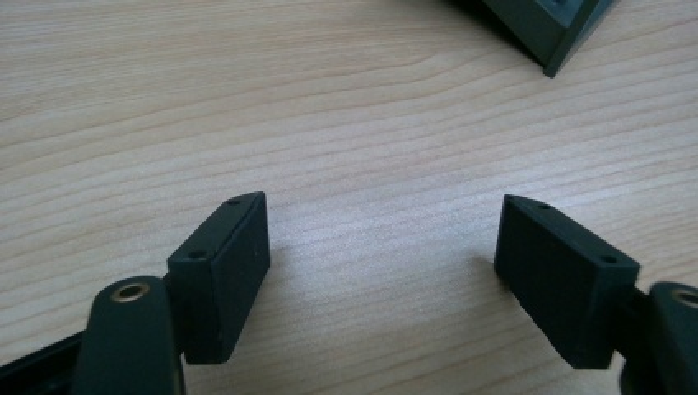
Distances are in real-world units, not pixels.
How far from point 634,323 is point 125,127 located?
158 mm

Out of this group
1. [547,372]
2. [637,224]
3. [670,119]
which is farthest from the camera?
[670,119]

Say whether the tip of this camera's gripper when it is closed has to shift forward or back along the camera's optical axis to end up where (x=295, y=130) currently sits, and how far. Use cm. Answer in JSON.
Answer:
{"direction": "forward", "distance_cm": 1.9}

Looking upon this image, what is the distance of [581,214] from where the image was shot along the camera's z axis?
0.117 metres

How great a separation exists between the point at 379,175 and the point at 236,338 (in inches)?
2.81

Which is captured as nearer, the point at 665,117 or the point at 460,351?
the point at 460,351

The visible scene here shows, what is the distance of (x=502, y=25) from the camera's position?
162mm

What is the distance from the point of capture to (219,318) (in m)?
0.065

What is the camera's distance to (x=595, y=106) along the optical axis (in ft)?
0.457

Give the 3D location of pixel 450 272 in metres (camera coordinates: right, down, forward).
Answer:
(0.030, 0.022, 0.107)

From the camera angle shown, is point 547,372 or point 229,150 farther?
point 229,150

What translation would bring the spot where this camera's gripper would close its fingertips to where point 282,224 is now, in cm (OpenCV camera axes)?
(-3.1, 0.1, 0.1)

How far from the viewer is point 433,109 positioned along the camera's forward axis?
0.138 meters

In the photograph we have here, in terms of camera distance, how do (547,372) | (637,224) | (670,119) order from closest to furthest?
(547,372) < (637,224) < (670,119)

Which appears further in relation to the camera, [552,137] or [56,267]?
[552,137]

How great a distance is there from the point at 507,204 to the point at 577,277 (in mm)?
26

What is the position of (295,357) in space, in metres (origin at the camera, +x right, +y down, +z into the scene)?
(-0.014, 0.043, 0.096)

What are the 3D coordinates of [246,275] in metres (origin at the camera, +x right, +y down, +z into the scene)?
(-0.022, 0.017, 0.076)

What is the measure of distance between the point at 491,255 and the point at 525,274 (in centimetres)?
2.8

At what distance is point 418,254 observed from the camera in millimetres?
110

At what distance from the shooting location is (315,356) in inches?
3.79

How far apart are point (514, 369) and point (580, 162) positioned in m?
0.077

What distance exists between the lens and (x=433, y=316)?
10.1 cm

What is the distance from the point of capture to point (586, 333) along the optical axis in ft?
0.215

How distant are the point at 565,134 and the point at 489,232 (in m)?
0.054

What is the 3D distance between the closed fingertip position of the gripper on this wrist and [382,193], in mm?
11

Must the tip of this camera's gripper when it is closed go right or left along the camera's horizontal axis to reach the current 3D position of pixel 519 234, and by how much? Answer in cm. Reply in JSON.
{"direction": "right", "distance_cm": 3.0}
